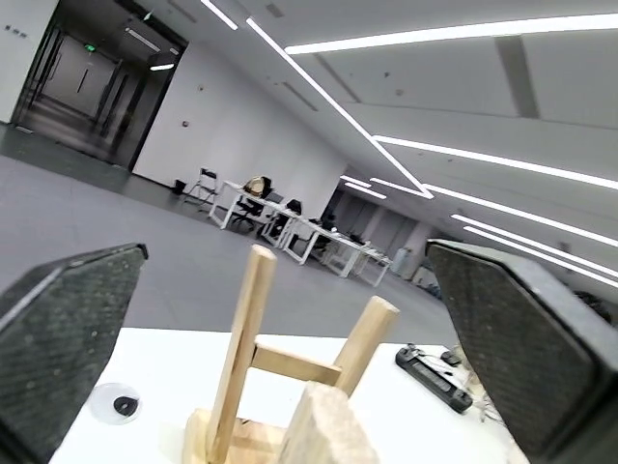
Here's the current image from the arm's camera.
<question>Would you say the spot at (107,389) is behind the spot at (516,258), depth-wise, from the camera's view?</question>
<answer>yep</answer>
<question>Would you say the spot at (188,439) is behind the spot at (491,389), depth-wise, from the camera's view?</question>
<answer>yep</answer>
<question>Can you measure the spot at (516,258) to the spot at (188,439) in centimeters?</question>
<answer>Approximately 36.0 centimetres.</answer>
